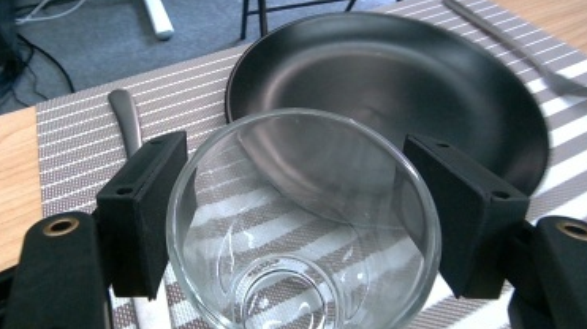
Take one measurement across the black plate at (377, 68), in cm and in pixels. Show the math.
Actual size ~ 20.9 cm
Edge pixels: (247, 52), (545, 125)
Size in pixels = sqrt((545 - 247)**2 + (125 - 52)**2) = 307 px
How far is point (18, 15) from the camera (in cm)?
151.6
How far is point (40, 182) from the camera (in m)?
0.231
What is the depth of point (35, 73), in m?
1.269
